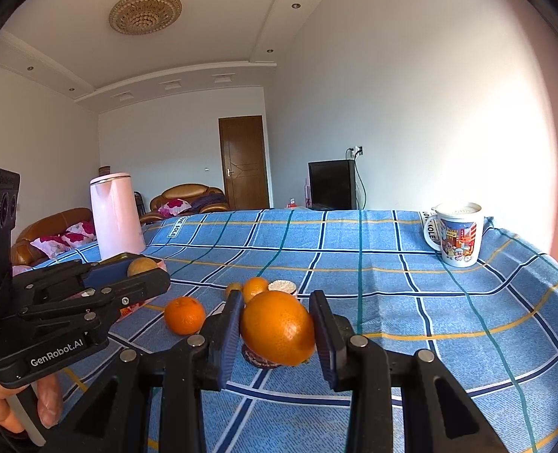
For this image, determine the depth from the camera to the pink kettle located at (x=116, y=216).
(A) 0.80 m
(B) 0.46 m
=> B
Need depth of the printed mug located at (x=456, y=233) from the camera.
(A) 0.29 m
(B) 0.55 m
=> A
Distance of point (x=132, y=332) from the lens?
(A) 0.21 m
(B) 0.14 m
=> A
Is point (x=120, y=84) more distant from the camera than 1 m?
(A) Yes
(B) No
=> A
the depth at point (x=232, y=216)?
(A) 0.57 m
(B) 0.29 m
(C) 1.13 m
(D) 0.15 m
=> A
